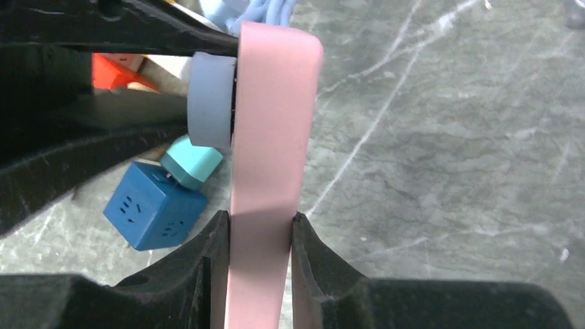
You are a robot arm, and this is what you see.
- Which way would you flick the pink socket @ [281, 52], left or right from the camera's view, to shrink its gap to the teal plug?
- left
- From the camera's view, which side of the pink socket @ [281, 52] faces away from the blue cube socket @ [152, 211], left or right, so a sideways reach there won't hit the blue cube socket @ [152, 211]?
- right
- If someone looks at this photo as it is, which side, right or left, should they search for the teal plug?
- left
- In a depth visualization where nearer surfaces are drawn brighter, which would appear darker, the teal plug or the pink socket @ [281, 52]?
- the teal plug
